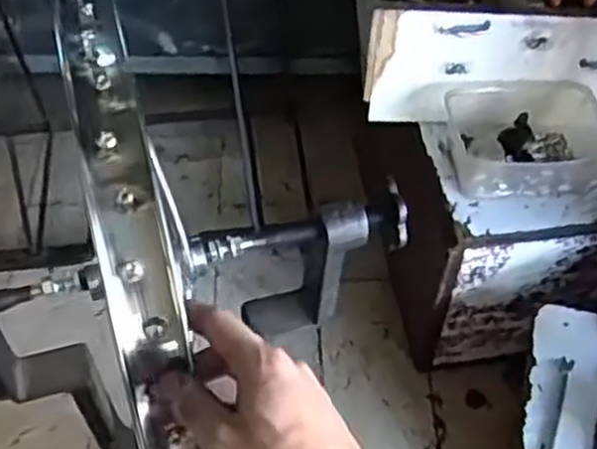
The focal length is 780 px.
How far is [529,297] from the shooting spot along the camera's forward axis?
971 millimetres

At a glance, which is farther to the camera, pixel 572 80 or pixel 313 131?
pixel 313 131

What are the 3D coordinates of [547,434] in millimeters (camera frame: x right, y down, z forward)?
(251, 211, 769)

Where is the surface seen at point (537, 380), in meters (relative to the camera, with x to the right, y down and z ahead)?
(0.251, 0.164, 0.803)

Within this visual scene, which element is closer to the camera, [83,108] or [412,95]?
[83,108]

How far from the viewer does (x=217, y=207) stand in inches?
49.47

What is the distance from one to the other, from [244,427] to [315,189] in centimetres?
90.6

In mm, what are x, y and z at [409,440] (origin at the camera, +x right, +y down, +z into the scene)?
(146, 283, 1008)

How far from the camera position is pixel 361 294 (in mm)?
1158

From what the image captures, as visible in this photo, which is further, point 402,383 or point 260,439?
point 402,383

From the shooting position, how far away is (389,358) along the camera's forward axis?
1099 mm

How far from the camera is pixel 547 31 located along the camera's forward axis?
85.9 centimetres

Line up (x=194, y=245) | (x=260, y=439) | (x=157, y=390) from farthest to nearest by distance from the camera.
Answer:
(x=194, y=245), (x=157, y=390), (x=260, y=439)

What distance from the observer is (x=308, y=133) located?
1261 millimetres

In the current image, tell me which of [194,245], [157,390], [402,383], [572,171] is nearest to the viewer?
[157,390]

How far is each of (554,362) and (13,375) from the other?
53.3 centimetres

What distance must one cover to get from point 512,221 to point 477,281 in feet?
0.316

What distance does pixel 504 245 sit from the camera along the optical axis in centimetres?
87.3

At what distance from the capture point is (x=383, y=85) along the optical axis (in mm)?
912

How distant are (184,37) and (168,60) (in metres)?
0.092

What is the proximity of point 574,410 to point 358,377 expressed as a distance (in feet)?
1.184

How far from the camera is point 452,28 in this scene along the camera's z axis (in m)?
0.853

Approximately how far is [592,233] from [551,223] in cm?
5.2
